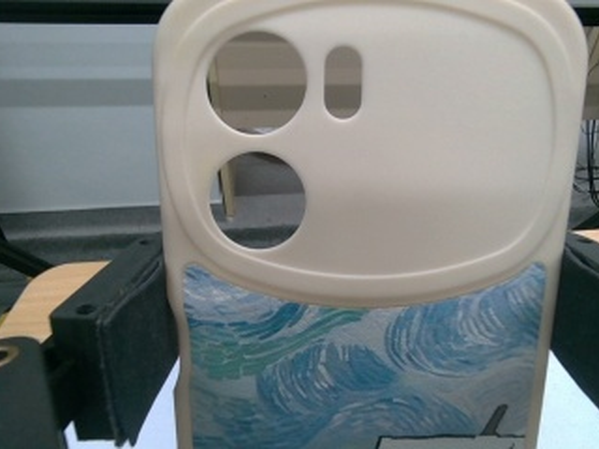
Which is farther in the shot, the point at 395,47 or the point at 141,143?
the point at 141,143

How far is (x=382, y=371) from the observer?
7.7cm

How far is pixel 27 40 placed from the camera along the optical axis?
3.517ft

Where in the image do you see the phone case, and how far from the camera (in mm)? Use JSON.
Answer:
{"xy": [369, 232], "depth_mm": 74}

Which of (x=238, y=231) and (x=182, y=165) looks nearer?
(x=182, y=165)

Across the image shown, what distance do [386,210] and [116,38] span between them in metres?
1.228

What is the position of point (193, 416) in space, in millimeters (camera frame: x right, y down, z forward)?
(-21, 39, 83)

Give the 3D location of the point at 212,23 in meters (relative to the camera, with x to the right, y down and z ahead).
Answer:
(-0.014, -0.033, 0.066)

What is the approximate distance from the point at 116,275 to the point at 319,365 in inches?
1.59

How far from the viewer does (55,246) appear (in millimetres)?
1344

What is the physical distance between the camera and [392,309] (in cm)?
7.5

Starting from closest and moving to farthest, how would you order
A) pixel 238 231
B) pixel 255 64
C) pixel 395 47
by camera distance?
pixel 395 47
pixel 255 64
pixel 238 231

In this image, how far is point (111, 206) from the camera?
4.478 feet

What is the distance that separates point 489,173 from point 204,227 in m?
0.051

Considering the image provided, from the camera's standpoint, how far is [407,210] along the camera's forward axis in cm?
7.2

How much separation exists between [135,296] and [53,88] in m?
1.306

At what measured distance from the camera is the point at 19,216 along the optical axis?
136.5 centimetres

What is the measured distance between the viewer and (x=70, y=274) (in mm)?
323
